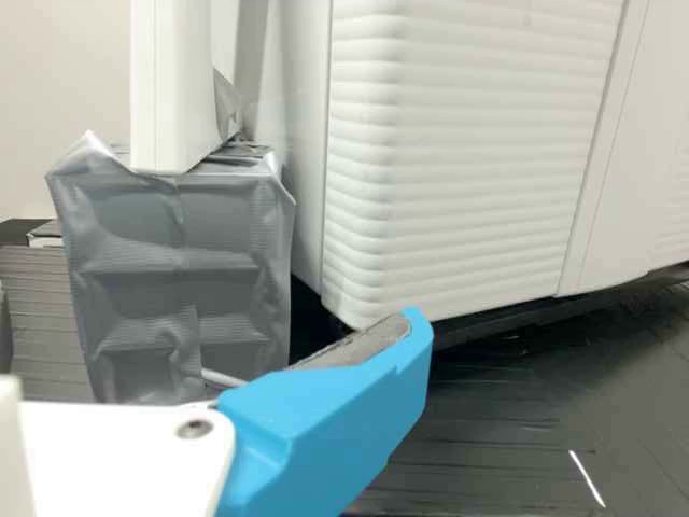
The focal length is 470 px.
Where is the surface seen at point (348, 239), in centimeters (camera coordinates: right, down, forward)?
(0.0, -0.8, 20.1)

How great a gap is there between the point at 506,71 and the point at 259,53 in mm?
142

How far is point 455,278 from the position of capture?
0.714 feet

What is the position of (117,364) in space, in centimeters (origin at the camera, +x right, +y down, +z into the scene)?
(-10.3, 4.8, 21.2)

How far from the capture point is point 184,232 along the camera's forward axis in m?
0.192

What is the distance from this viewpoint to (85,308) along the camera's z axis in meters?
0.200

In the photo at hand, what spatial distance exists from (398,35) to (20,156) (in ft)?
2.042

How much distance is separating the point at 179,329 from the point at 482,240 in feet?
0.468

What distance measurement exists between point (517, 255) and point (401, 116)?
0.322 feet

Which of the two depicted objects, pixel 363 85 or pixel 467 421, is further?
pixel 467 421

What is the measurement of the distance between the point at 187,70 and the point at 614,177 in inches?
8.08

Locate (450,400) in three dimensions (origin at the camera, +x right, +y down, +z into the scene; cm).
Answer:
(5.7, 7.9, 26.3)

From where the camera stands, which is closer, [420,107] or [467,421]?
[420,107]

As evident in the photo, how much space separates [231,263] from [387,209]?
70 millimetres

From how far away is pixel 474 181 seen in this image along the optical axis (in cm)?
20.3

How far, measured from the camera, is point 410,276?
0.672ft

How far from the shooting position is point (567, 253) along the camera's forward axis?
9.77 inches

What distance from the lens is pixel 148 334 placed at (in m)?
0.208

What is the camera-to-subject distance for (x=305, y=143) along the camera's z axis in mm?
225

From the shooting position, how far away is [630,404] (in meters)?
0.269
